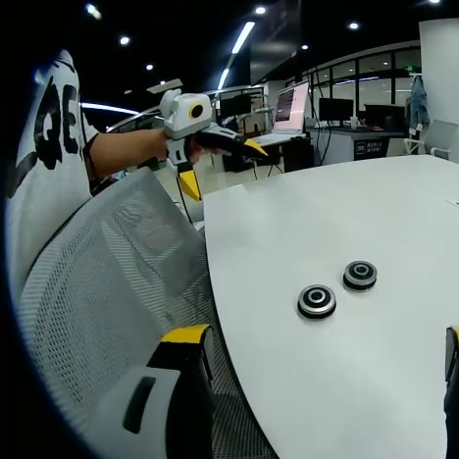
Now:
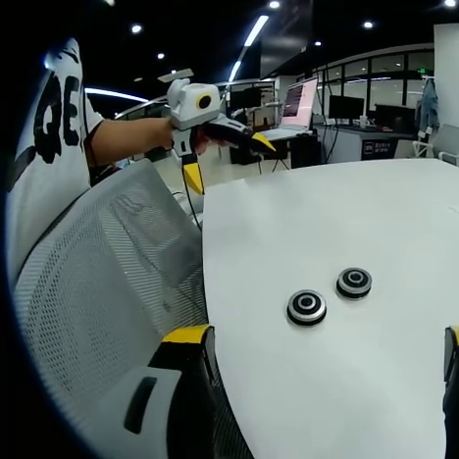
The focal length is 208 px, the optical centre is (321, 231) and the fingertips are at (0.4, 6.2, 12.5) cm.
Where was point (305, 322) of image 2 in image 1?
[316, 316]
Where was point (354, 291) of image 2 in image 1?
[361, 283]
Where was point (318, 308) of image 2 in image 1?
[328, 301]
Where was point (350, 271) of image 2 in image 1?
[356, 264]
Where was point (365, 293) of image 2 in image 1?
[371, 285]
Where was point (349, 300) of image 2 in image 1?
[356, 292]
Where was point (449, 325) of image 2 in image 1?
[451, 325]
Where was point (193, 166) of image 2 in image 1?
[189, 173]
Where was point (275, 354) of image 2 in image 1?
[287, 349]
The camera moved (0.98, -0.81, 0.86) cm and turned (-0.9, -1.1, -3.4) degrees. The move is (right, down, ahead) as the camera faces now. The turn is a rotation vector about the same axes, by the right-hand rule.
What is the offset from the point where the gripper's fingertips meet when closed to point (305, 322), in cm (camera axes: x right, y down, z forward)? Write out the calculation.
Match in image 1: (316, 316)
Lens distortion: small
Corrected for the turn = (316, 316) rotated by (0.9, 1.1, 3.4) degrees = (315, 312)
Shift in x = 315 - 305 = 10 px
Pixels from centre = 315 - 321 = -6 px
Depth = (focal length · move right - pixels from centre · move ahead) / shift = (208 · 0.98 - (-6) · 0.86) / 10 = (203.84 - (-5.16)) / 10 = 209 / 10 = 20.9 cm
Right of the camera ≈ -1.7 cm
Down from the camera ≈ 9.8 cm
From the fingertips = (right, down, depth) - fingertips = (-1.7, 9.8, 20.9) - (0.4, 6.2, 12.5) = (-2.1, 3.6, 8.4) cm
Would closing now pinch that exact spot? no
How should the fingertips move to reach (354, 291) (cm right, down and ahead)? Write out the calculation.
Match in image 1: (361, 283)
Lens distortion: small
Corrected for the turn = (361, 283) rotated by (0.9, 1.1, 3.4) degrees = (362, 282)
Shift in y = 282 - 291 = -9 px, too small to triangulate
Estimated depth ≈ 23.8 cm
Right of the camera ≈ 3.9 cm
Down from the camera ≈ 7.2 cm
From the fingertips = (right, down, depth) - fingertips = (3.9, 7.2, 23.8) - (0.4, 6.2, 12.5) = (3.5, 1.0, 11.3) cm
Would closing now pinch that exact spot? no
